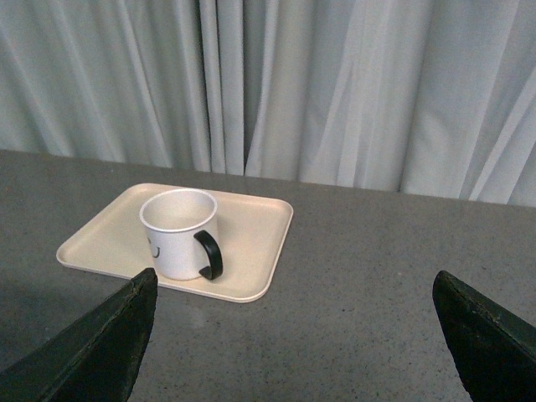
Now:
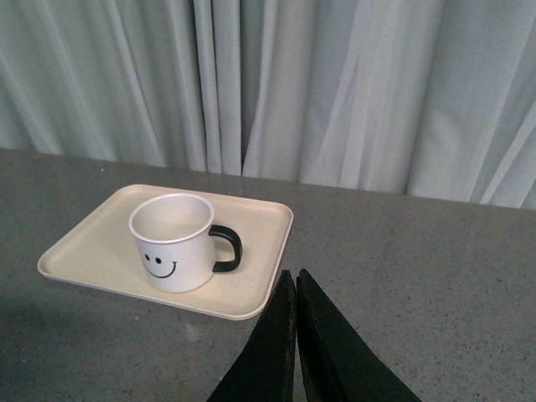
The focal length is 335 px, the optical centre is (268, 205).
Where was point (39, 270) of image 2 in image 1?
[58, 260]
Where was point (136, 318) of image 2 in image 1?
hidden
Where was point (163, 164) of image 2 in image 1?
[170, 165]
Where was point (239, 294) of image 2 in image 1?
[243, 280]
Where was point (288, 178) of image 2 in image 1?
[288, 178]
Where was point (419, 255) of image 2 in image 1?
[410, 246]
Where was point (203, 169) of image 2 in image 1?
[207, 169]
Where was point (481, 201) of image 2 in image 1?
[469, 197]
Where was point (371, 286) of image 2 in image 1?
[365, 273]
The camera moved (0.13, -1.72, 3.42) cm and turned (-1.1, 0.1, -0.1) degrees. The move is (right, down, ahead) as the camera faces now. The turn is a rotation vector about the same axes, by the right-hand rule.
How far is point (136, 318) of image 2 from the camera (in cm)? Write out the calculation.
Match in image 1: hidden, so can't triangulate
Depth: about 36.5 cm
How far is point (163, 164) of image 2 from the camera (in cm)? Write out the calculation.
Match in image 1: (170, 165)
Lens distortion: small
Without the rotation = (170, 165) rotated by (1.1, -0.1, 0.1) degrees = (169, 158)
Parallax in x = 169 - 163 = 6 px, too small to triangulate
Depth: about 68.2 cm
